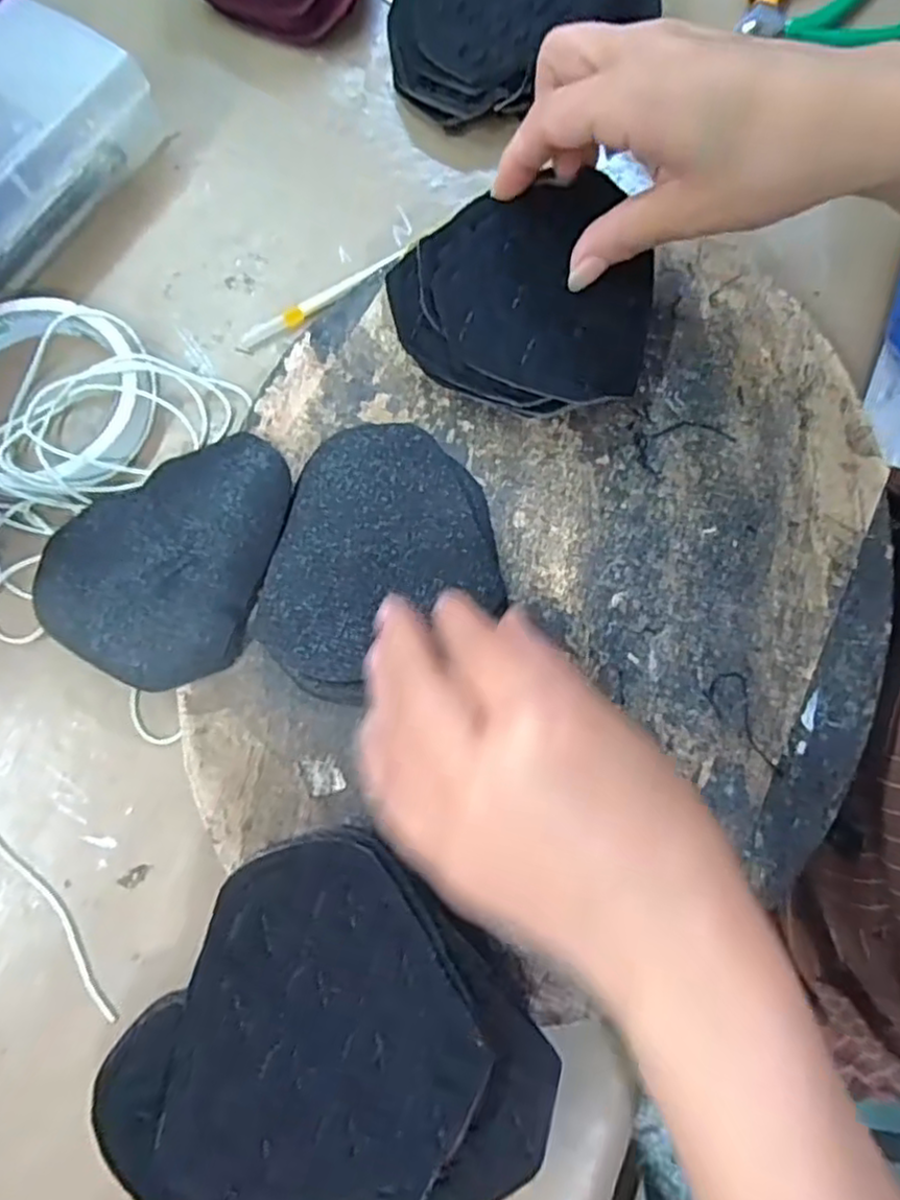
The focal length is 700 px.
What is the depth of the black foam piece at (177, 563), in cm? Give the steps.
Endpoints: (39, 563), (270, 563)
Actual span ≈ 9.5 cm
Apparent span = 270 - 39 = 231 px
Distance = focal length * actual span / apparent span = 700 * 9.5 / 231 = 28.8 cm
